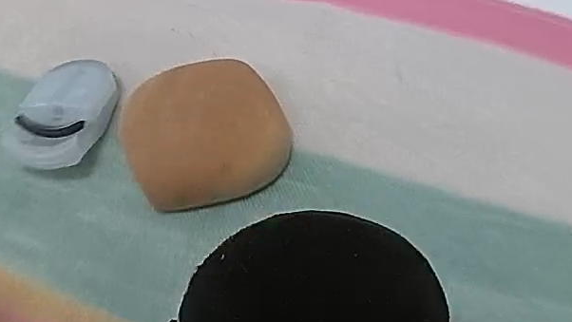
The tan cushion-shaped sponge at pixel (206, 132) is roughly 6.1 cm across.
